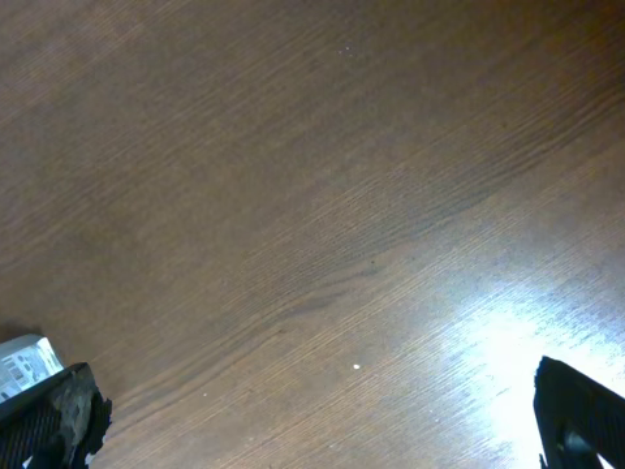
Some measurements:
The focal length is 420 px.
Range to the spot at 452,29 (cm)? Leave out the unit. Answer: 36.2
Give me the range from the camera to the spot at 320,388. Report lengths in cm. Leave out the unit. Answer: 36.5
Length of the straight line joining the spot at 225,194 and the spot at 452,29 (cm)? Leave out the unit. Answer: 23.9
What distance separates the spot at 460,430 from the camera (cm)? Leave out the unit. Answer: 37.3
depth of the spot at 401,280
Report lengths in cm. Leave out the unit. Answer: 36.6
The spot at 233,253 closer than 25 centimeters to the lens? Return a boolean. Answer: false
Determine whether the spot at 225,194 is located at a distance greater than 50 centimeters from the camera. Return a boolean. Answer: false
